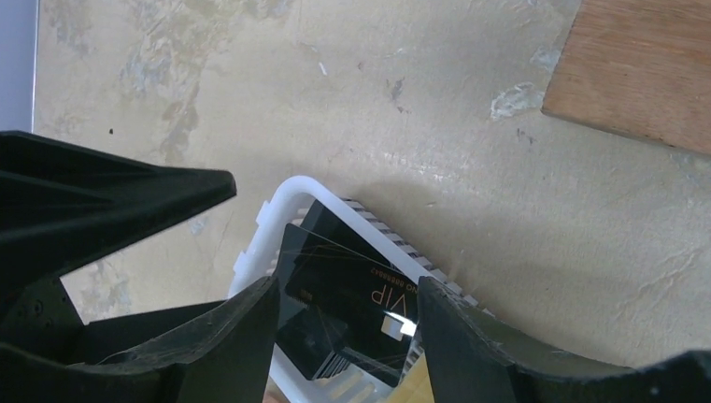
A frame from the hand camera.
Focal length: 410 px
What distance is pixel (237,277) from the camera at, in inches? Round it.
9 inches

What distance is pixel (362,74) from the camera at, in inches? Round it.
9 inches

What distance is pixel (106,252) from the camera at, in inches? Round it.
5 inches

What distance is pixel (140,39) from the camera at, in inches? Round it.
14 inches

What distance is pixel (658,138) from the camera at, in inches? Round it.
6 inches

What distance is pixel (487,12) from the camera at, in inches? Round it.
8 inches

